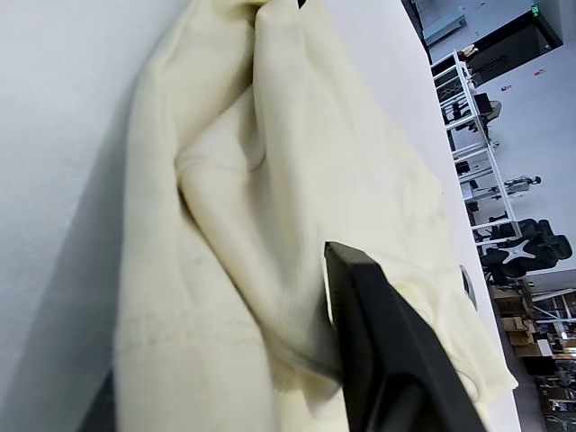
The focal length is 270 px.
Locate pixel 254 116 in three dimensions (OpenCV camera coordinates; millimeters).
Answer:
(-14, -46, 110)

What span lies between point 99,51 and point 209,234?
0.068 metres

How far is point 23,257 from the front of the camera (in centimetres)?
6.1

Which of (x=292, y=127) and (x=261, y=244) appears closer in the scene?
(x=261, y=244)

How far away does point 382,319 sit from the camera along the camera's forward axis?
2.41 inches

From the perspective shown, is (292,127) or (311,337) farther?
(292,127)

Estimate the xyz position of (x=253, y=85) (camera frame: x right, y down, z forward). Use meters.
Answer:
(-0.015, -0.062, 0.116)

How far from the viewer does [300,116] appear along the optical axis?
121mm

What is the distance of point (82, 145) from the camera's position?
0.075 meters

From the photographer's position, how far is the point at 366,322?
6.1 cm

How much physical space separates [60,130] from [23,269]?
3.8 cm

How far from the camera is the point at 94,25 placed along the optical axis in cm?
8.6

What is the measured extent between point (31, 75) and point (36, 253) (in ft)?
0.158

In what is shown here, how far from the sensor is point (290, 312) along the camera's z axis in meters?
0.073

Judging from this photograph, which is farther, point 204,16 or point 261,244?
point 204,16

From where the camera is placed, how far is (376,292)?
65 mm

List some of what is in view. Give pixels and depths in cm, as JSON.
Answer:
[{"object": "T-shirt", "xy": [297, 152], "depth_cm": 11.0}]

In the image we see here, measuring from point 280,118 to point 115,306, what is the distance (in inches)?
3.46
